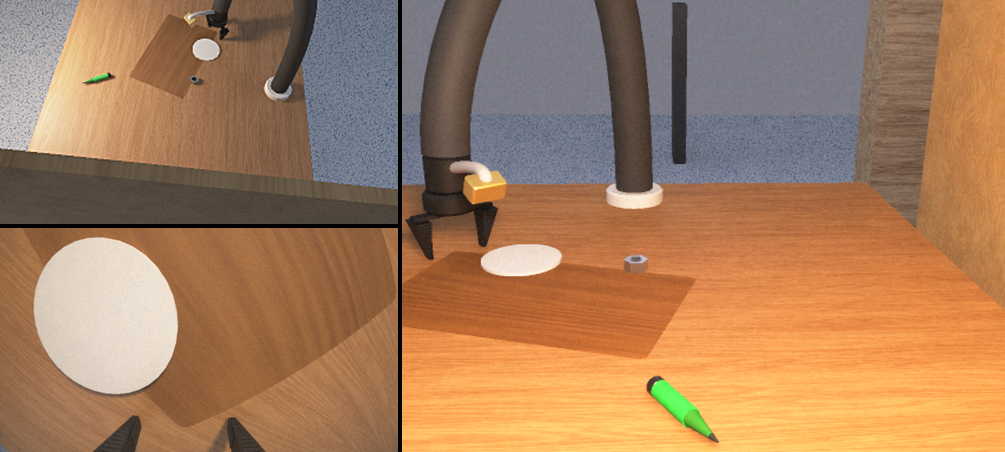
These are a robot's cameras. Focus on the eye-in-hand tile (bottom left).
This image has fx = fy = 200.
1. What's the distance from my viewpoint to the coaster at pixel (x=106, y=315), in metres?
0.101
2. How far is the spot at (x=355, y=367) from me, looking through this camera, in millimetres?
123
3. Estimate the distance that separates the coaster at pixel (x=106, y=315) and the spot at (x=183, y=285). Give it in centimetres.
4.6
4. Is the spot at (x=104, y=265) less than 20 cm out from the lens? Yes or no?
yes
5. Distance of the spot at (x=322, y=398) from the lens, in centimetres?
13.4
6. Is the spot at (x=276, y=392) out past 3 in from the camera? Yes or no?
yes
